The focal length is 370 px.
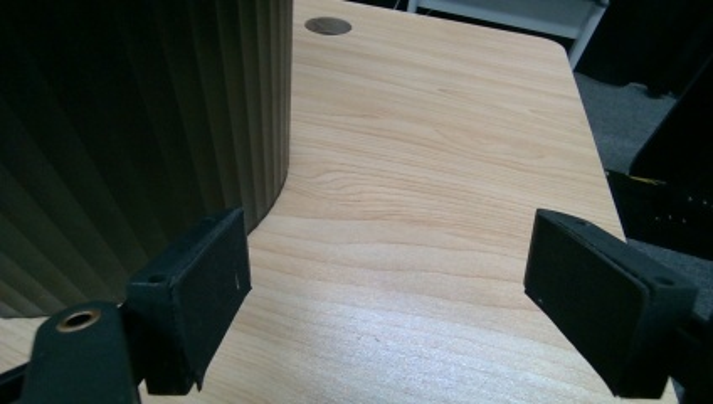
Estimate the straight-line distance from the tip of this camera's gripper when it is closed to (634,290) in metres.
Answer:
0.07

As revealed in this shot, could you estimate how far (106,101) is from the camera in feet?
0.32

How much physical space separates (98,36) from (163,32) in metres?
0.02

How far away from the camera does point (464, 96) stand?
301 mm

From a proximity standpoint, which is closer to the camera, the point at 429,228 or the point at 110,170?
the point at 110,170

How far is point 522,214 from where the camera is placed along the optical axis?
0.21 m

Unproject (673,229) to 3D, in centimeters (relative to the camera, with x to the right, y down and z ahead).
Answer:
(94.5, 8.3, 107.8)

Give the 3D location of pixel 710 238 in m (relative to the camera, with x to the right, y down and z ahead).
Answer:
(1.032, 0.105, 1.058)

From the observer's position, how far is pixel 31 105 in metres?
0.09

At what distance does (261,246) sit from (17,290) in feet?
0.30

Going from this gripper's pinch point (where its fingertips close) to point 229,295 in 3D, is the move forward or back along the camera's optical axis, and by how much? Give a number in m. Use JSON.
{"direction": "back", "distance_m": 0.033}

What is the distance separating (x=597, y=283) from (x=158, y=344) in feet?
0.26

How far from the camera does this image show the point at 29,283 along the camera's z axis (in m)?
0.13

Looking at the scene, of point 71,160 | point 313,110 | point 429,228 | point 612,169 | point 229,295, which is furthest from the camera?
point 612,169

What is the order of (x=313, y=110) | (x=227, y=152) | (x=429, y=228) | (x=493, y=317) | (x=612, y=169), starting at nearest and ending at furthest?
(x=227, y=152) < (x=493, y=317) < (x=429, y=228) < (x=313, y=110) < (x=612, y=169)

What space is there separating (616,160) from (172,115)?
161.3 centimetres

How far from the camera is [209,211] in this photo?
14.9 cm

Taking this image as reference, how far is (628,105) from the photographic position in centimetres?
165.7

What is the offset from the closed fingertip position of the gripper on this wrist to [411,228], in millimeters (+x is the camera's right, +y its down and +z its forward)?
(21, 7, 84)

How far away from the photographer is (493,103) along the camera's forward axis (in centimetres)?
29.8

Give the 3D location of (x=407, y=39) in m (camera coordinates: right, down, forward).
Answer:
(0.053, -0.166, 0.373)

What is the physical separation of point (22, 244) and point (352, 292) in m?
0.12

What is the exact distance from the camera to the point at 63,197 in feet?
0.36

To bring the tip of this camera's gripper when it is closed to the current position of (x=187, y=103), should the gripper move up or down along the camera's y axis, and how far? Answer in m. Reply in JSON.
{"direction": "up", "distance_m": 0.037}

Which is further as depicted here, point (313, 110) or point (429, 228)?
point (313, 110)

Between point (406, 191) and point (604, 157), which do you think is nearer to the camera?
point (406, 191)

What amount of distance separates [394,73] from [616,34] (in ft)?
6.12
